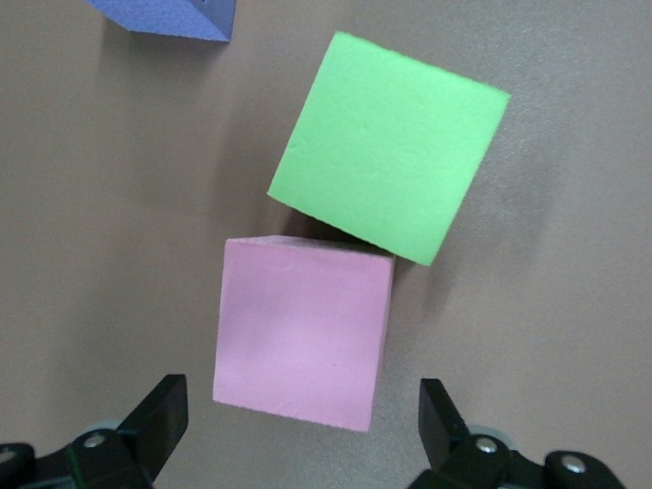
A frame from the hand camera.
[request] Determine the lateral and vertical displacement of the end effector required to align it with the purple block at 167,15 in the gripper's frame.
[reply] Shift 6.3 centimeters to the left and 16.6 centimeters up.
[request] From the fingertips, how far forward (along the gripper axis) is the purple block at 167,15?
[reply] Around 2.8 centimeters to go.
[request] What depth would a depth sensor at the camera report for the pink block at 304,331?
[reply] 14.3 centimeters, roughly.
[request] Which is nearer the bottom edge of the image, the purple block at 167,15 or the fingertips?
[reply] The fingertips are nearer the bottom of the image than the purple block at 167,15.
